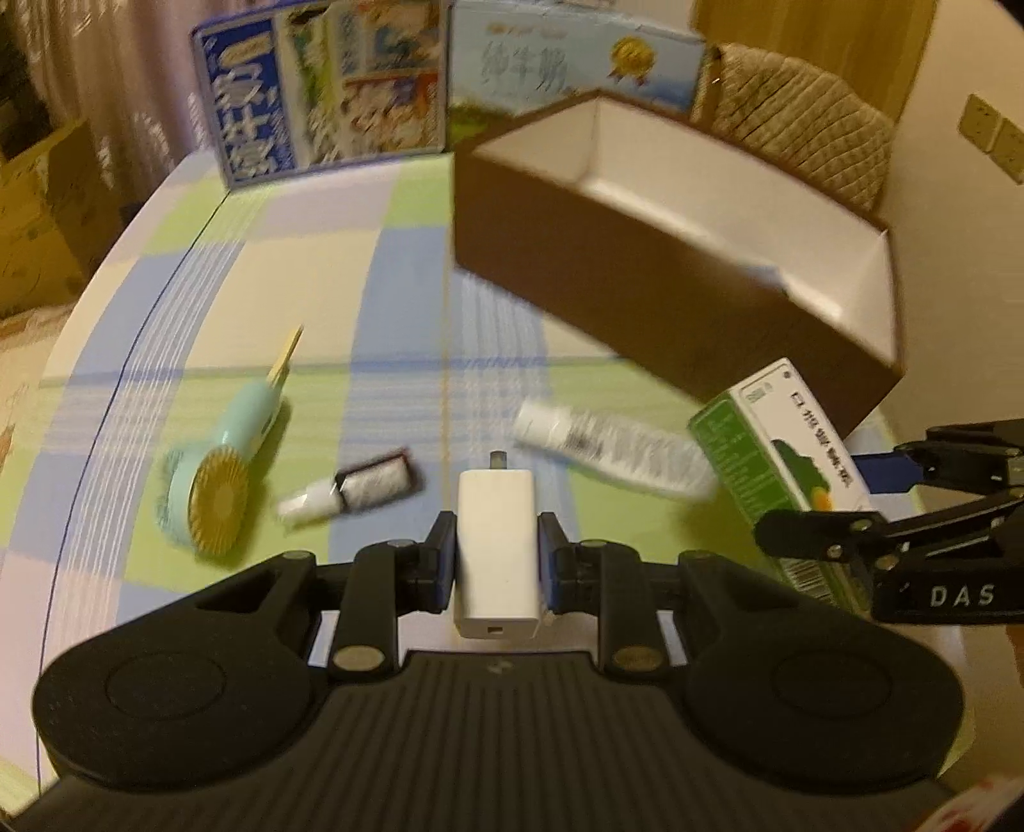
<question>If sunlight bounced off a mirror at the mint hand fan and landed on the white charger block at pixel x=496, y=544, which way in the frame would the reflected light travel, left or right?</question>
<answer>right</answer>
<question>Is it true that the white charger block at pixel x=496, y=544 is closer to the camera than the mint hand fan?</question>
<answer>yes</answer>
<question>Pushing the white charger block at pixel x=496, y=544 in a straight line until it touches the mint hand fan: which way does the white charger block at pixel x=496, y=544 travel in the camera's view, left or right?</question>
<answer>left</answer>
